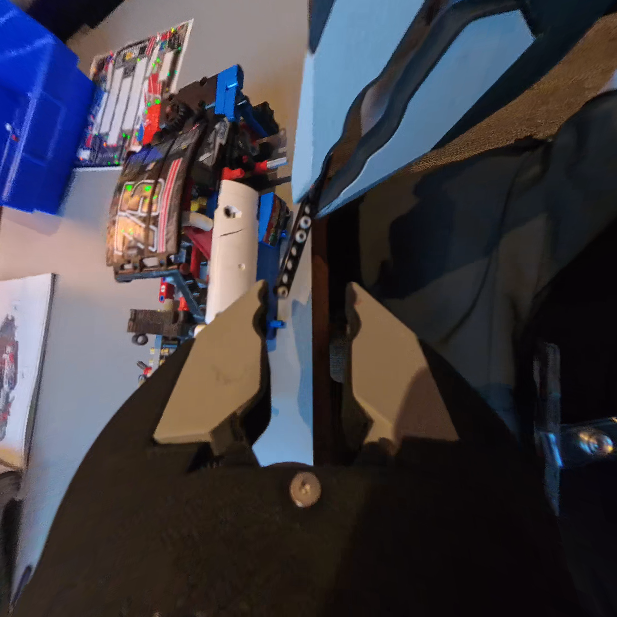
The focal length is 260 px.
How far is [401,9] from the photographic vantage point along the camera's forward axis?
0.263ft

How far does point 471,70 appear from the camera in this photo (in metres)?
0.09

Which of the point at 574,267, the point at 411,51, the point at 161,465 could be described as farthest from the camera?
the point at 574,267

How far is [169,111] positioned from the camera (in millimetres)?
171

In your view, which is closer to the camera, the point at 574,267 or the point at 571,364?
the point at 571,364

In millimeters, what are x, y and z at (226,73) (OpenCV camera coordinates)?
(-53, -152, 167)

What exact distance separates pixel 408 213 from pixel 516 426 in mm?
196

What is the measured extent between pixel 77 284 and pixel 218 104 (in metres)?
0.28

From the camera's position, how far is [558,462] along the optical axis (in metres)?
0.10

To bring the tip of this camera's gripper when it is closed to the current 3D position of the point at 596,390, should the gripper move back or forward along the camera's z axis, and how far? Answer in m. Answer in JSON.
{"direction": "back", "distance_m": 0.023}

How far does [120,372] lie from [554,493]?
32.0 centimetres

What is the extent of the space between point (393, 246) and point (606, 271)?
14.8 cm

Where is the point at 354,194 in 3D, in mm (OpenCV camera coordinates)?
(24, -58, 132)

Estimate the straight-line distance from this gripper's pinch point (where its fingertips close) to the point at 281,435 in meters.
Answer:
0.10

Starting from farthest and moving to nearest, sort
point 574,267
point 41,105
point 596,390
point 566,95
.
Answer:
point 566,95 > point 41,105 > point 574,267 > point 596,390

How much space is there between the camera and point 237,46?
9.30 inches

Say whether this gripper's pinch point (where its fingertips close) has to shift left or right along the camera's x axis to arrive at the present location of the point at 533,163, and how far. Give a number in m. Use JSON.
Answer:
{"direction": "right", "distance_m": 0.171}

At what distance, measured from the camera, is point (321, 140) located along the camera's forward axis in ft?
0.36

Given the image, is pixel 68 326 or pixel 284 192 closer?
pixel 284 192

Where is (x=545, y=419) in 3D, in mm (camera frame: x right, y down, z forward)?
(96, 45, 105)

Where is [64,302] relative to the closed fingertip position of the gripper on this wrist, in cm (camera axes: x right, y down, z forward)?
(-29.8, 0.8, 16.4)

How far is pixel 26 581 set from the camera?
0.27m

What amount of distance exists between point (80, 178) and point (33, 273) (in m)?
0.15

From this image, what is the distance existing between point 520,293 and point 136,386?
1.064 feet

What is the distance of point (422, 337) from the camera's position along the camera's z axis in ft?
0.83

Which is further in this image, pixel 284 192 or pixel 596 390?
pixel 284 192

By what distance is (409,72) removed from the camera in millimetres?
99
